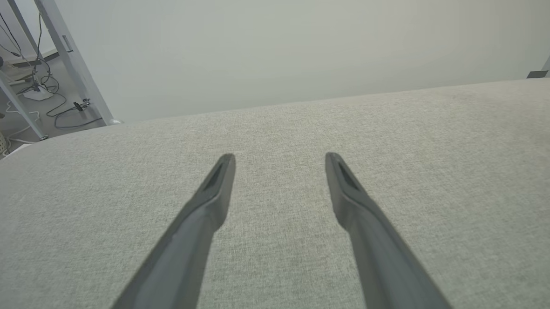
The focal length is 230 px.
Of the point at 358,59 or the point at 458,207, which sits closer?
the point at 458,207

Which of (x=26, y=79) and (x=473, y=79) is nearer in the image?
(x=473, y=79)

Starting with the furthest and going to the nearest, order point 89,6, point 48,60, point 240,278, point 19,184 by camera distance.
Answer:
point 48,60
point 89,6
point 19,184
point 240,278

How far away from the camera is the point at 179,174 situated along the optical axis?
0.222 meters

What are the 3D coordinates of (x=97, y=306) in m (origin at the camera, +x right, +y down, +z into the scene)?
(-0.110, 0.095, 0.136)

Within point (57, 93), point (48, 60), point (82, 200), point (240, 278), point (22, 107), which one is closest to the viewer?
point (240, 278)

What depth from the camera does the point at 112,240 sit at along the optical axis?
0.170 metres

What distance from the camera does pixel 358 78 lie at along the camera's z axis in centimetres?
55.2

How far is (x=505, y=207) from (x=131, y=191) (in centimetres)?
31.4

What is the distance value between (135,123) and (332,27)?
429 mm

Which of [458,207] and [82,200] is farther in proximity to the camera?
[82,200]

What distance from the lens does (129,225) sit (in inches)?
7.09

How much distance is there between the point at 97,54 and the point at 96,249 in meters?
0.503

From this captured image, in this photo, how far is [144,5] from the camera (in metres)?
0.425

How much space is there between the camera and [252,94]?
1.838 feet

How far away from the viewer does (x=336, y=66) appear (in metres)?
0.529

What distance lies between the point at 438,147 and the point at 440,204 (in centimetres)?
8.1

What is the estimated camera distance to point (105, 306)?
0.136 metres

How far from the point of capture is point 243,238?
0.166m

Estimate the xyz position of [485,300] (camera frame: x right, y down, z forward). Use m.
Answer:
(0.121, 0.084, 0.127)

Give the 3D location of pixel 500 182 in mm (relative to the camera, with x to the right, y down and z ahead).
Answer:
(193, 24, 190)

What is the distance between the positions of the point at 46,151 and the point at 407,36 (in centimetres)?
69.6

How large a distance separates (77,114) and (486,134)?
5.412 feet
